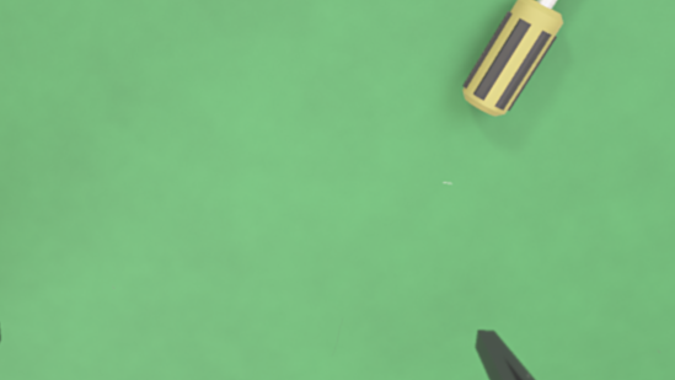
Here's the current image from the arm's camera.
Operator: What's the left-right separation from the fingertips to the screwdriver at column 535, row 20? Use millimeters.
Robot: Right 137 mm
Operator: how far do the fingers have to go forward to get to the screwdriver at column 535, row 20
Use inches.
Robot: About 9.3 in
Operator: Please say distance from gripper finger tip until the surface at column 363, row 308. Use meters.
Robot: About 0.312 m
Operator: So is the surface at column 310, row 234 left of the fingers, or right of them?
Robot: Right
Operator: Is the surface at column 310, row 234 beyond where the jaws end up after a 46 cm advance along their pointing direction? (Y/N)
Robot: N
